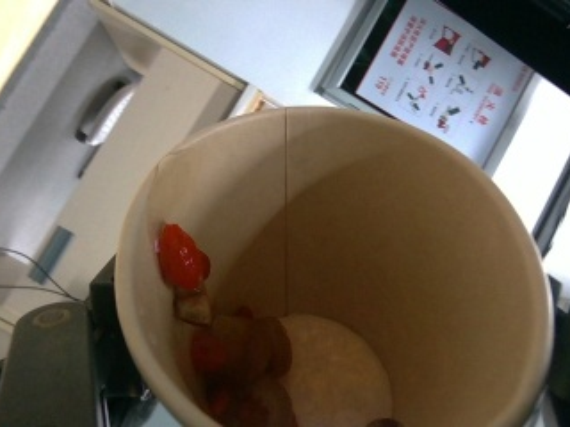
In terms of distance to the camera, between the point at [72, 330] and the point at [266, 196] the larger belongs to the point at [266, 196].
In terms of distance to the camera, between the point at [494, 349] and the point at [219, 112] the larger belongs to the point at [219, 112].
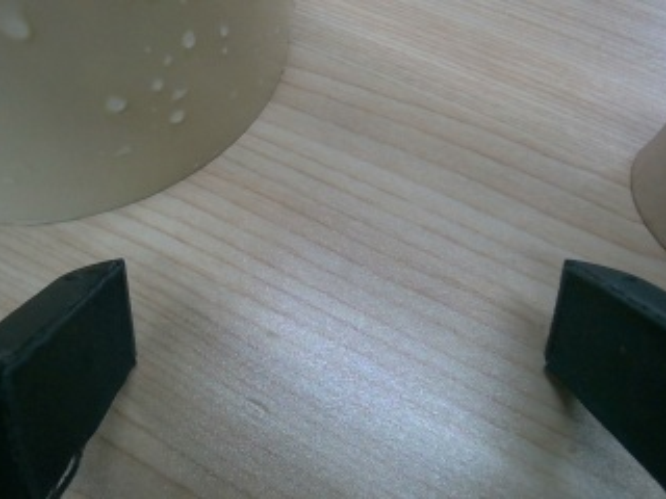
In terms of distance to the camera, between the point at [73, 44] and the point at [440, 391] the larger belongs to the point at [440, 391].
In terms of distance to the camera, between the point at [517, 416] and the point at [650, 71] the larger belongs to the point at [650, 71].
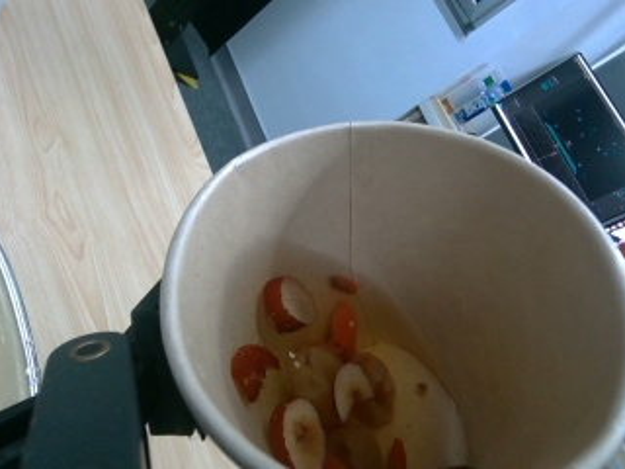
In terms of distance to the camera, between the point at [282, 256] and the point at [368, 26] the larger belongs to the point at [368, 26].
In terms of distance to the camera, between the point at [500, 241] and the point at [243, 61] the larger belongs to the point at [243, 61].
